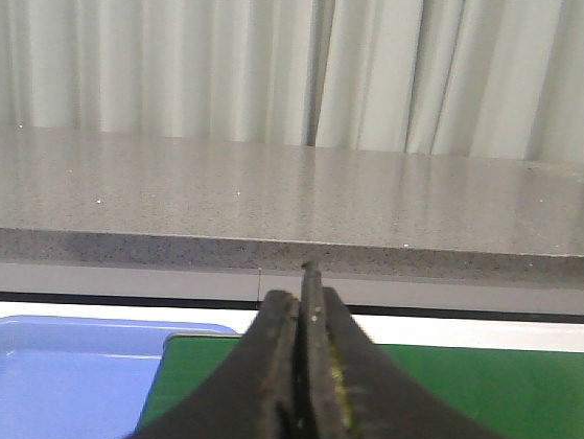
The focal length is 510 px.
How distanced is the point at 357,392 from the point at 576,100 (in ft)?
4.299

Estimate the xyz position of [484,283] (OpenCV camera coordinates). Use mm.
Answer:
(239, 80, 638)

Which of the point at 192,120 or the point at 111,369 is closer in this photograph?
the point at 111,369

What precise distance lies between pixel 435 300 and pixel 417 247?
77mm

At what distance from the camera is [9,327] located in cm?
52.2

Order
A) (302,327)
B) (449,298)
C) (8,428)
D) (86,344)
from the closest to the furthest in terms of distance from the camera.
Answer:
(302,327) < (8,428) < (86,344) < (449,298)

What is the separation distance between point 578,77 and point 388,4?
46.9 centimetres

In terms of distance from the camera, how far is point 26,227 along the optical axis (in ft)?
1.975

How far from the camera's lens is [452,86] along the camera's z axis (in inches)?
45.27

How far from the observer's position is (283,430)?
78 millimetres

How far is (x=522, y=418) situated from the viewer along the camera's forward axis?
383 mm

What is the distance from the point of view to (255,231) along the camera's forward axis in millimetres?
639

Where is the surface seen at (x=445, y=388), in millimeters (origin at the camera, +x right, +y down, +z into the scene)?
(121, 133, 410)

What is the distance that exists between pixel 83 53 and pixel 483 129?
0.917 m

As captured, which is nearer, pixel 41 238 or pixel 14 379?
pixel 14 379

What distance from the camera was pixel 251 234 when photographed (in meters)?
0.626

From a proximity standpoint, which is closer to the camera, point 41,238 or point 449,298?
point 41,238

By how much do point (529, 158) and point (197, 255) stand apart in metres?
0.942

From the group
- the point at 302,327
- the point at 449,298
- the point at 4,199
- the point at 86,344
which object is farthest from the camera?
the point at 4,199

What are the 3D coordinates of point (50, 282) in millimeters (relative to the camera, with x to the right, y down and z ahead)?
(-288, 75, 623)

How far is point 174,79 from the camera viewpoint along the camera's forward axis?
1145 millimetres

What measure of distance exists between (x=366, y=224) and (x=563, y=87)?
765 millimetres

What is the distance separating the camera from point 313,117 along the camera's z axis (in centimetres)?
119.2
